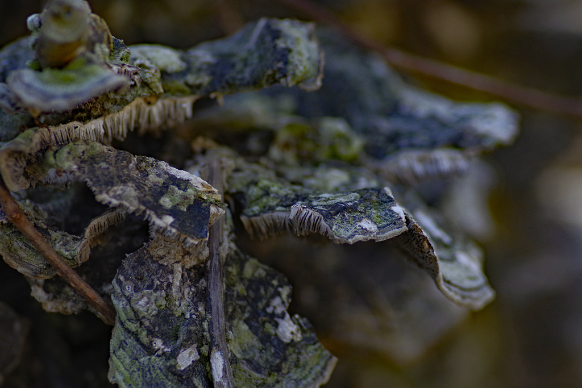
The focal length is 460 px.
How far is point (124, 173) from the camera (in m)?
0.085
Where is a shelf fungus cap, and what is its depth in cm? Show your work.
Location: (62, 87)
Opposite edges: (11, 91), (127, 80)
Apparent size = sqrt((127 - 11)^2 + (91 - 80)^2) = 117 px
True size: about 1.8 cm
Distance = focal length * true size / apparent size = 460 * 1.8 / 117 = 7.1 cm
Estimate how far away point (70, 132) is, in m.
0.087
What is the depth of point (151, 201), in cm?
8.3
